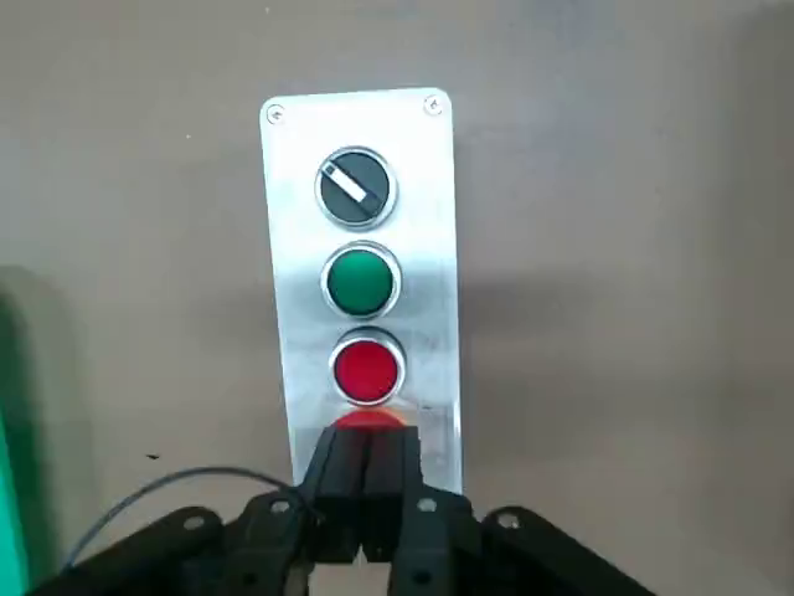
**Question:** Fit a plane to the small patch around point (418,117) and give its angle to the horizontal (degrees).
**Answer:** 3

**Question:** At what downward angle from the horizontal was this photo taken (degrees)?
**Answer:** 80

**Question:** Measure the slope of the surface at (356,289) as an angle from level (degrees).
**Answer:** 2

